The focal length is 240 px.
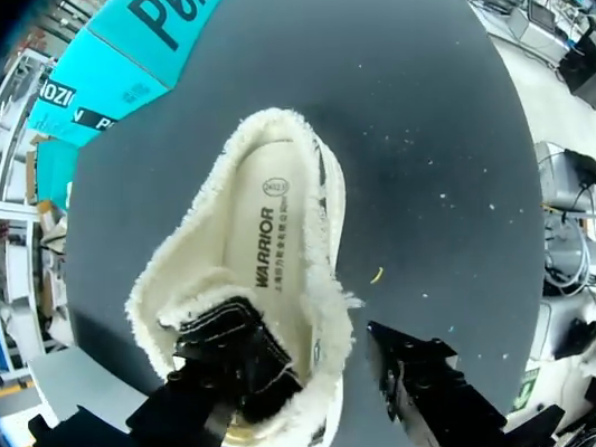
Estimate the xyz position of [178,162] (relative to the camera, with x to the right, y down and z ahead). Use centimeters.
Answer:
(-11.7, -6.1, 20.5)

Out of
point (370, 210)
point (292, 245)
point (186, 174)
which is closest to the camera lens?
point (292, 245)

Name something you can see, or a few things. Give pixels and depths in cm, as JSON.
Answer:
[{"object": "shoe", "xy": [275, 225], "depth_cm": 12.7}]

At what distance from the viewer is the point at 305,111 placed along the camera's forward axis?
0.576 feet

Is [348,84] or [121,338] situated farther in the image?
[121,338]

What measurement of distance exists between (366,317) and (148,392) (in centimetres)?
28.4

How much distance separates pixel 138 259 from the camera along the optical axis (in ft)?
0.68

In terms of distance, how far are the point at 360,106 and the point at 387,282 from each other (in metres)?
0.13

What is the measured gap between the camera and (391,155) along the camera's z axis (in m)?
0.15

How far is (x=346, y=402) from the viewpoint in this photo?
14.3 cm

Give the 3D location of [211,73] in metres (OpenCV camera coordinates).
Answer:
(-0.097, -0.168, 0.212)

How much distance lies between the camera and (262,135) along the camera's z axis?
5.30 inches

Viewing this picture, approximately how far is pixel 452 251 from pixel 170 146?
269 millimetres

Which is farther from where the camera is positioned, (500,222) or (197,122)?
(197,122)

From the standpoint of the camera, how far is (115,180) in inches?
9.33

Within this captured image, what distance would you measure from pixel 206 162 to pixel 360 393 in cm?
23.0

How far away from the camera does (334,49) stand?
177 mm

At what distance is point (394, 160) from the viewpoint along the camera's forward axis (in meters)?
0.15
